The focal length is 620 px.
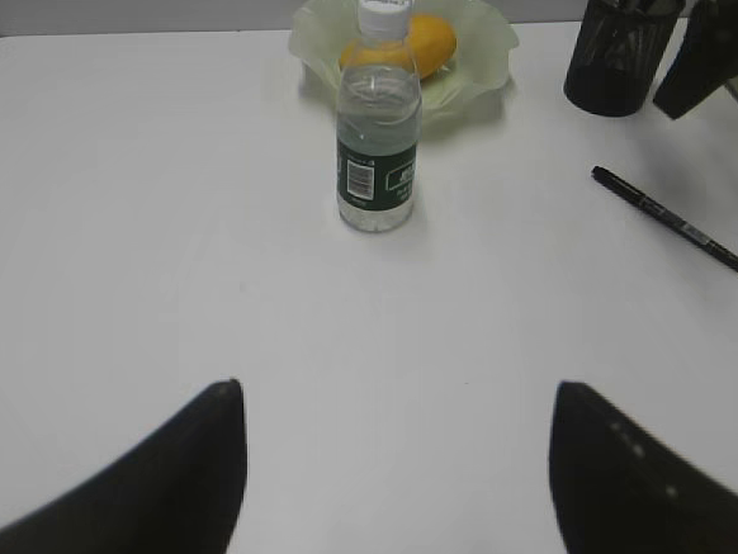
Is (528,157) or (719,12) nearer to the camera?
(719,12)

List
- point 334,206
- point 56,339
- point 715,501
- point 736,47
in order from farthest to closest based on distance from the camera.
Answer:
1. point 334,206
2. point 56,339
3. point 736,47
4. point 715,501

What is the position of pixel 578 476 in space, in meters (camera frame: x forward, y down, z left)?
(0.103, 0.033, -0.034)

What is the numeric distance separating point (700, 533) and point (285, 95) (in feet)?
1.852

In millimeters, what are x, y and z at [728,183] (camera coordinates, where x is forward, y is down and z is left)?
(519, -79, -301)

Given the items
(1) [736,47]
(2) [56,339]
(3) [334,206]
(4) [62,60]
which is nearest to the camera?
(1) [736,47]

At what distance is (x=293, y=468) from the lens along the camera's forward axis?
34.6 centimetres

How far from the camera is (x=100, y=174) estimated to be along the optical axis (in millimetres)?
504

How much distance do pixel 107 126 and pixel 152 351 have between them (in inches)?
9.88

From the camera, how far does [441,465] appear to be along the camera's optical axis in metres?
0.348

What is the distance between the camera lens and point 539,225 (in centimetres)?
47.7

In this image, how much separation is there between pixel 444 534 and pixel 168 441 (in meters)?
0.263

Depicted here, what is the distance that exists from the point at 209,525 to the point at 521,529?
0.866ft

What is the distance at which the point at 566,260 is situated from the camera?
452 millimetres

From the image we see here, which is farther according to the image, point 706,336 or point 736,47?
point 706,336

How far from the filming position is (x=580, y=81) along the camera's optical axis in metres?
0.583

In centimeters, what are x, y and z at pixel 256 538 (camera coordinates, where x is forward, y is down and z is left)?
(32.2, 13.2, 5.6)

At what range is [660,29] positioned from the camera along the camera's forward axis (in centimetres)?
52.2

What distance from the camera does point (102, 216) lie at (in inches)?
18.59

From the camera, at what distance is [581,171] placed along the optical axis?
52.3 centimetres

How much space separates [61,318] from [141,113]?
0.752 feet

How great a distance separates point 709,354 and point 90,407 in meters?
0.381
